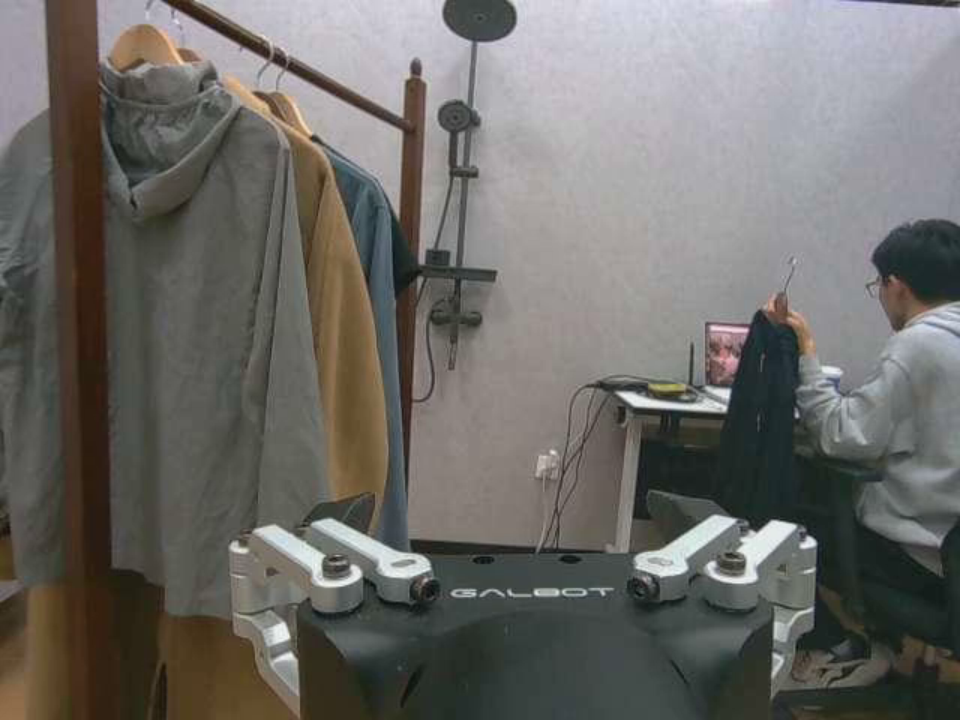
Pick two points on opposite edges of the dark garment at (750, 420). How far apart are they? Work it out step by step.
Physical size ≈ 17.3 cm
Edges: (725, 420), (792, 420)
Size in pixels = 792 − 725 = 67 px
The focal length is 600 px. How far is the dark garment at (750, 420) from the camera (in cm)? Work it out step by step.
Distance = focal length × physical size ÷ size in pixels = 600 × 17.3 ÷ 67 = 154.9 cm
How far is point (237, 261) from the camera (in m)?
0.643
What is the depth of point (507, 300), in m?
2.225
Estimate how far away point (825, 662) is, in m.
1.514
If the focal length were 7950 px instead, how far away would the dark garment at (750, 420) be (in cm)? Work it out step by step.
Distance = focal length × physical size ÷ size in pixels = 7950 × 17.3 ÷ 67 = 2052.8 cm
